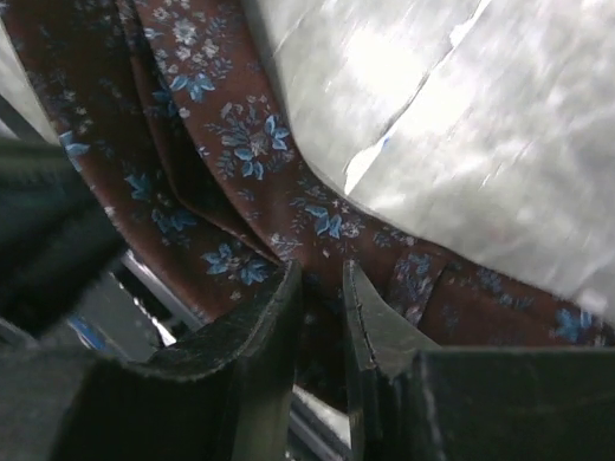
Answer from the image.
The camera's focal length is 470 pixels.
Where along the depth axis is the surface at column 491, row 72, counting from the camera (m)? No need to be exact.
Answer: 0.13 m
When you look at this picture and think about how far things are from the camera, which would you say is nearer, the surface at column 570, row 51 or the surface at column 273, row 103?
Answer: the surface at column 570, row 51
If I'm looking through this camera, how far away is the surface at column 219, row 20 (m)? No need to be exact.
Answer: 0.17 m
